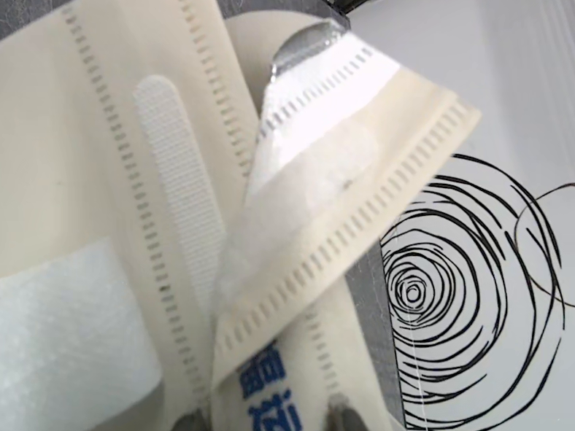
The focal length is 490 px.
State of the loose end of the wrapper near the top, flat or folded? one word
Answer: Folded
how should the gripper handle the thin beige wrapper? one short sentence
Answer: Pinch it lightly by an edge and move slowly so it doesn't tear.
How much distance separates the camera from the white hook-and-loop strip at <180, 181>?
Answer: around 9.1 cm
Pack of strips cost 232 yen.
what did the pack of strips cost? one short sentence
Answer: The pack of strips cost 232 yen.
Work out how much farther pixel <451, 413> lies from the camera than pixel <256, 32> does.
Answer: around 50.1 cm
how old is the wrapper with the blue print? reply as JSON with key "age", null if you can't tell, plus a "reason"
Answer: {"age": null, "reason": "can't tell age from the photo"}
